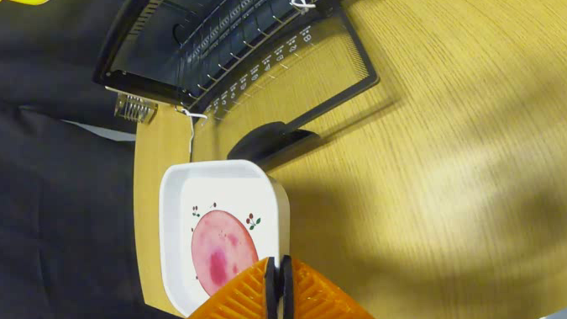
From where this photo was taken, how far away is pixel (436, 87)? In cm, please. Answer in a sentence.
The distance between the lens and pixel (436, 87) is 17.9 cm.
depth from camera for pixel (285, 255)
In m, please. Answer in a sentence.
The camera sees pixel (285, 255) at a depth of 0.142 m.
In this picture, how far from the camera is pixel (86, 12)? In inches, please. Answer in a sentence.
The camera sees pixel (86, 12) at a depth of 20.7 in.
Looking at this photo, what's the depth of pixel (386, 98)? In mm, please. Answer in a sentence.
From the viewpoint of this photo, pixel (386, 98) is 209 mm away.
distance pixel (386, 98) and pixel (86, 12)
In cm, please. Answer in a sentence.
distance from pixel (386, 98) to pixel (86, 12) is roughly 84.4 cm
